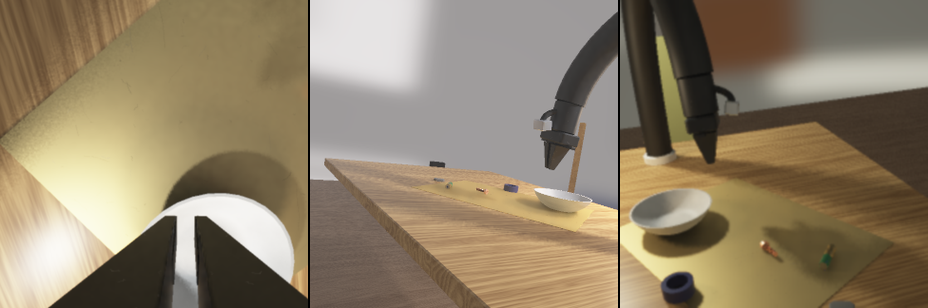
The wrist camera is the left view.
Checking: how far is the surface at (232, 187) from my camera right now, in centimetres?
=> 20.0 centimetres
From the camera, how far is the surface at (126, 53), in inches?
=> 7.4 inches
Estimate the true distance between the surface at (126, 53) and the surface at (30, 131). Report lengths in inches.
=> 4.4 inches
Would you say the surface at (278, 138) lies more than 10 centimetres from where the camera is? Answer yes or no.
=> yes
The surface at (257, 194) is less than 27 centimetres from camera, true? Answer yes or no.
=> yes
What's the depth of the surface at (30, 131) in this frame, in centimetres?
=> 20.3 centimetres
